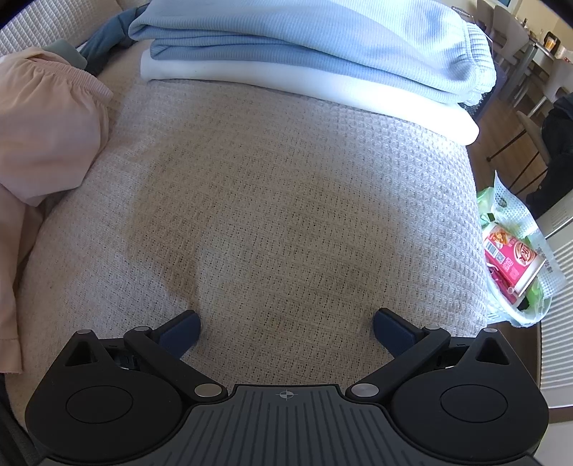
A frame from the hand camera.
Would you say the point at (x=495, y=249) sits under 160 mm away from the camera? Yes or no?
Answer: no
What's the straight distance from the point at (x=495, y=249) over to the point at (x=245, y=264) in mm? Roughly is fine.
Answer: 401 mm
Where along the depth axis is the point at (x=169, y=162), counting from the camera in mm? Roughly is fine.
Answer: 175 mm
What distance is the point at (x=239, y=60) from the camera at in mm? Roughly is fine.
Answer: 189 mm
How much farther away does the point at (x=245, y=264) sit than the point at (x=309, y=382) in mm? Roughly is fine.
Answer: 21 mm
